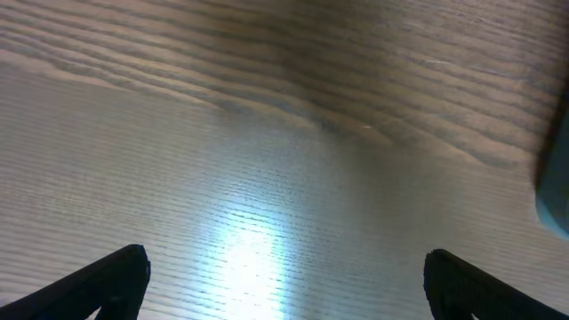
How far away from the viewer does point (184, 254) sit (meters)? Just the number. 0.234
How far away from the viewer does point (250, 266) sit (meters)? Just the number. 0.237
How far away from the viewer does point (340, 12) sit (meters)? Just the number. 0.216
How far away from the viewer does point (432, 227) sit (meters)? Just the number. 0.238
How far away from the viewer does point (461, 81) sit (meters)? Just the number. 0.225
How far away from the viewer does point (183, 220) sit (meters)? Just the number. 0.231
